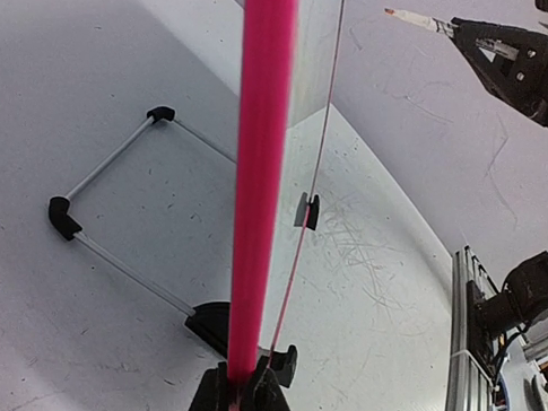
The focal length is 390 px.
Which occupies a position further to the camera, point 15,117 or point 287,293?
point 287,293

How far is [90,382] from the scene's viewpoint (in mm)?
155

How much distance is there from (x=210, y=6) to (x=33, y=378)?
589 mm

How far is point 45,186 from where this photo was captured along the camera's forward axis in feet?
0.637

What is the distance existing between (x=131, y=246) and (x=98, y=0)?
29.3 cm

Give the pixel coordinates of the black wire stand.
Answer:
[116, 216]

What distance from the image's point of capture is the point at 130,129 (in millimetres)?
273

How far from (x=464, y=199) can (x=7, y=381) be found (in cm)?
72.6

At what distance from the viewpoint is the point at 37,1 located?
27.1 cm

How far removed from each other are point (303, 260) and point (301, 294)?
0.038 meters

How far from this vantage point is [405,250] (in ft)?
1.705

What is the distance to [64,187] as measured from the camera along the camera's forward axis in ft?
0.669

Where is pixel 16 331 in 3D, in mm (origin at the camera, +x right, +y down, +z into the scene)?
(-116, 59, 141)

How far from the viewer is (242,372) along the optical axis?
0.079 metres

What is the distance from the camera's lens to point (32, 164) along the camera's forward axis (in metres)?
0.194

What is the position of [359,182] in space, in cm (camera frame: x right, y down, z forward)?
(12.4, -3.3, 54.5)

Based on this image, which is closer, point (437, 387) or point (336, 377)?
point (336, 377)

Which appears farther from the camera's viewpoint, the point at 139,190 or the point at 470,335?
the point at 470,335
